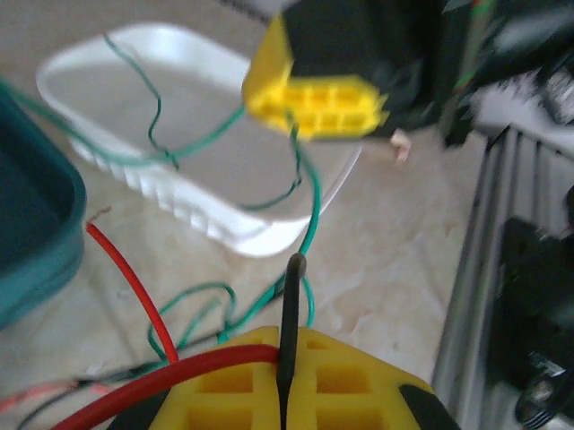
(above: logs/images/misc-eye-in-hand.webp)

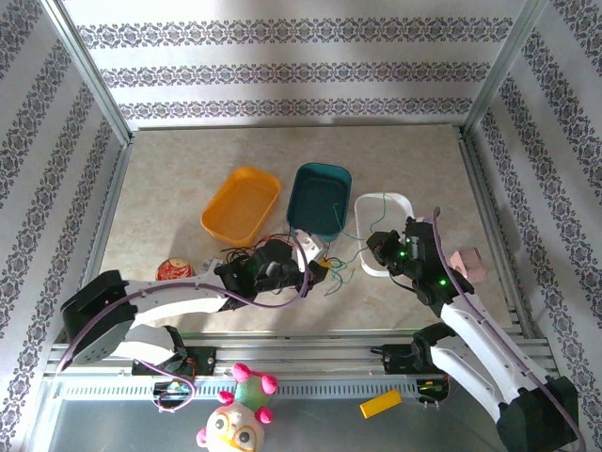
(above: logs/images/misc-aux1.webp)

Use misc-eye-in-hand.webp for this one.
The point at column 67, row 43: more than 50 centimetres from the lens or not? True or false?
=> False.
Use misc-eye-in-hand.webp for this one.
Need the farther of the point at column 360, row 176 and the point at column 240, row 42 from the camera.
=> The point at column 240, row 42.
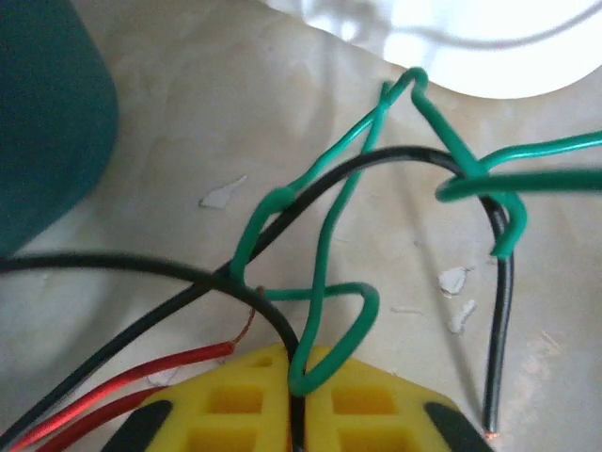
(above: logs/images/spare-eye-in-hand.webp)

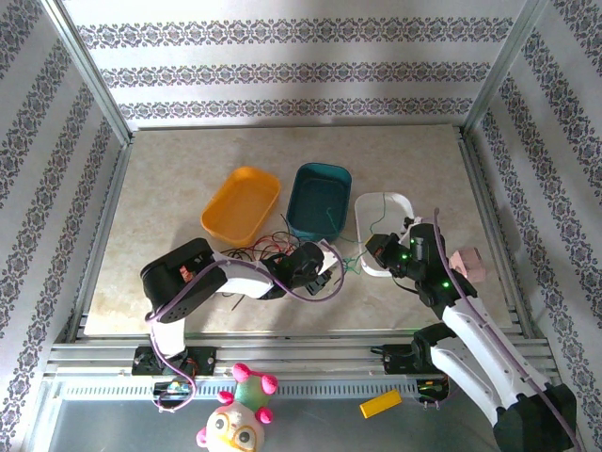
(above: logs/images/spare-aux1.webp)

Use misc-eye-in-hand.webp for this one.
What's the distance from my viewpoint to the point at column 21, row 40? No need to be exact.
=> Approx. 37 centimetres.
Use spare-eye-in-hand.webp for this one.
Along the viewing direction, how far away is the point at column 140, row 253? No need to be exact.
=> Approx. 11 centimetres.
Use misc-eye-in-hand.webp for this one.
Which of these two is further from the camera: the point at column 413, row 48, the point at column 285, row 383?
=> The point at column 413, row 48.
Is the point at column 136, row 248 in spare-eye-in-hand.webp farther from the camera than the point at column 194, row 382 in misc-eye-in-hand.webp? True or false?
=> True.
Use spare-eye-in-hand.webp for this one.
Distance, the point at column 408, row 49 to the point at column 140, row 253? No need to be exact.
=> Approx. 10 centimetres.
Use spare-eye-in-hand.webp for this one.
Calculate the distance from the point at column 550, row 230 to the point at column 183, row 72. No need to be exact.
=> Approx. 13 centimetres.
